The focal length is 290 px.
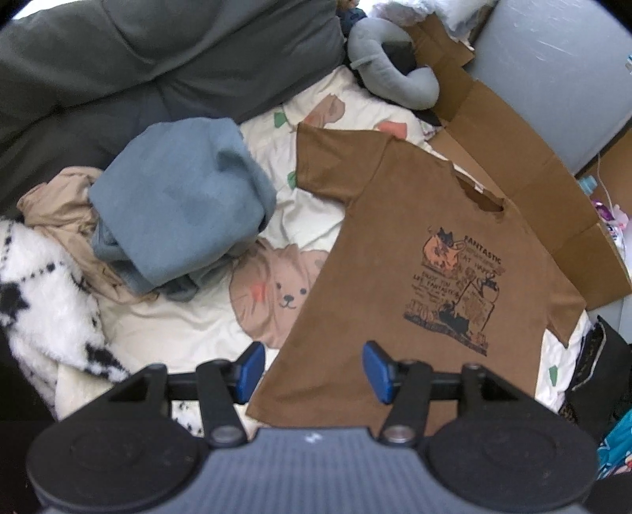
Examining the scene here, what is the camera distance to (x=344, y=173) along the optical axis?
544 mm

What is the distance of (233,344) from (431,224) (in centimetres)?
43.6

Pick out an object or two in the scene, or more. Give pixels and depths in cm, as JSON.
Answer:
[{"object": "blue-grey garment", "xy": [178, 206], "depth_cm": 34.0}, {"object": "cream cartoon bedsheet", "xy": [170, 336], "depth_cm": 38.6}, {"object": "brown T-shirt", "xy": [395, 253], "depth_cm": 51.1}]

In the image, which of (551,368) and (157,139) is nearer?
(157,139)

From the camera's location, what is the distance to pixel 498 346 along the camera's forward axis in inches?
19.42

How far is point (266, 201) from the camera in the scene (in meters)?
0.37

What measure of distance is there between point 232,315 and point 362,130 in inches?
18.29

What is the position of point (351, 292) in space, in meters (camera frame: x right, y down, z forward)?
(0.056, 0.025, 0.468)

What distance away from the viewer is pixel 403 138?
23.56 inches

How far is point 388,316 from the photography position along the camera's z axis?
1.533ft

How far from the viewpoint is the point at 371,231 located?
0.52 metres

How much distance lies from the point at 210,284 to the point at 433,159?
55.5 centimetres

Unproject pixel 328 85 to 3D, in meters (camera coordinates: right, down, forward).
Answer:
(0.028, -0.446, 0.581)

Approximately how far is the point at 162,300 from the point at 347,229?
1.078 feet

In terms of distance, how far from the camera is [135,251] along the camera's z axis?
1.039 ft

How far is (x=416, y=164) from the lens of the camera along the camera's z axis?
0.60 meters

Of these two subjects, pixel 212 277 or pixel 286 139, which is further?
pixel 286 139

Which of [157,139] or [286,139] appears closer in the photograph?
[157,139]
